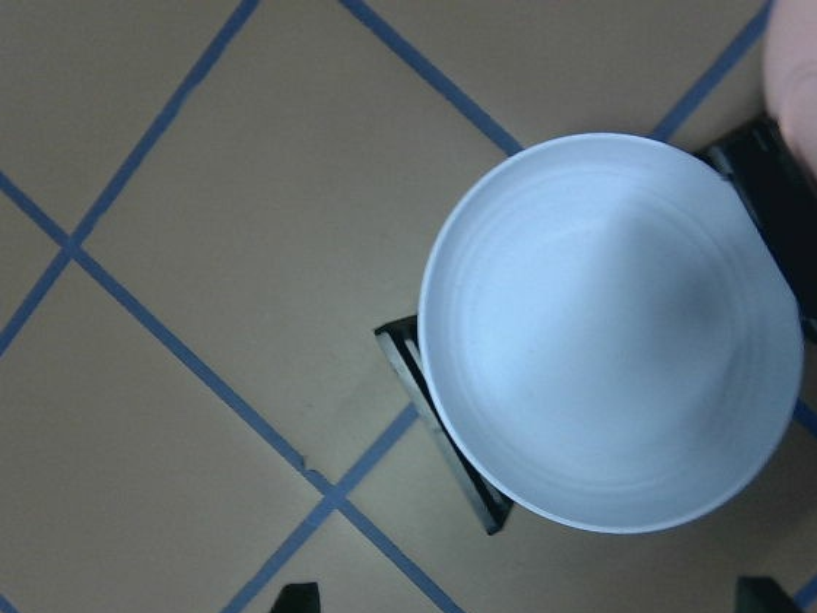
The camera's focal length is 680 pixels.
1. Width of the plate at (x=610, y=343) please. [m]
Roughly 0.184 metres
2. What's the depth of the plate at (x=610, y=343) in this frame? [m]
Roughly 0.381 metres
